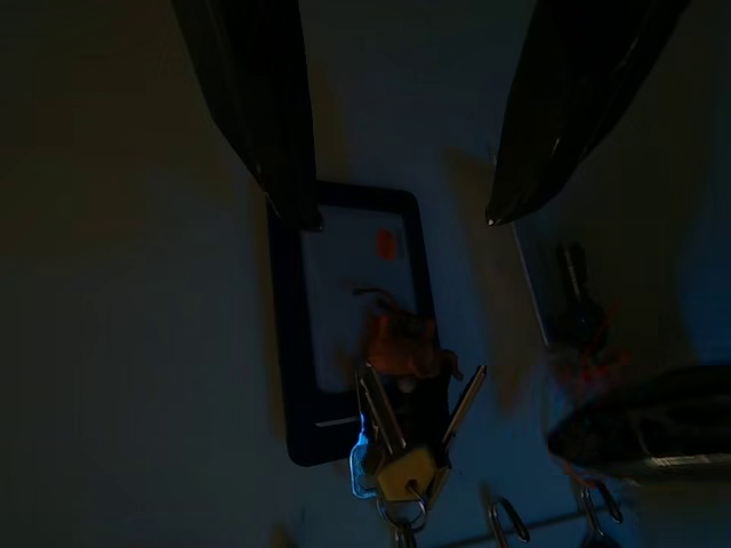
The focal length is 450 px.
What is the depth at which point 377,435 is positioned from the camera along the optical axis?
0.13 m

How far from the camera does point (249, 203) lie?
0.503 feet

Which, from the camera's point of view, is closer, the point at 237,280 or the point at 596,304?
the point at 237,280

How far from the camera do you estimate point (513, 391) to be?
0.19 meters

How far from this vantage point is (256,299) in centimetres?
15.0

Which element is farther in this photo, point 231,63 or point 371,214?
point 371,214

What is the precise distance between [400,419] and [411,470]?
16mm

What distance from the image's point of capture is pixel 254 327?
5.80 inches

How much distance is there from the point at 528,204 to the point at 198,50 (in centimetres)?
6.6

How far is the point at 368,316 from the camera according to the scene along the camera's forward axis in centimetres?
16.1

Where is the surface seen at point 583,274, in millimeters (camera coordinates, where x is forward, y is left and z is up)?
(213, -103, 3)

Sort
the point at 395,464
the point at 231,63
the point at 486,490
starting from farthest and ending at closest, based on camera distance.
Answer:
the point at 486,490
the point at 395,464
the point at 231,63

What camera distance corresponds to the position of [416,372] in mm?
146

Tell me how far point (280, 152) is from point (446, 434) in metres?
0.10

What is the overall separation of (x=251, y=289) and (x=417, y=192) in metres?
0.08

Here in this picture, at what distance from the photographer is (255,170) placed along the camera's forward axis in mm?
82

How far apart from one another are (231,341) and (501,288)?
118 millimetres

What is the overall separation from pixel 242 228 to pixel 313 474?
8.3 cm

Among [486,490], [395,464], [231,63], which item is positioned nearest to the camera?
[231,63]

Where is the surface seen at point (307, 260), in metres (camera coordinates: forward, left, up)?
(0.156, 0.020, 0.007)

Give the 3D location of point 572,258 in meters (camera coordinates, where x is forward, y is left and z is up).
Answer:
(0.214, -0.098, 0.011)

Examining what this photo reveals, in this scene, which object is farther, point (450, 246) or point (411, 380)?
point (450, 246)

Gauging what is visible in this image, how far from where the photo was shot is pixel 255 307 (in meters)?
0.15
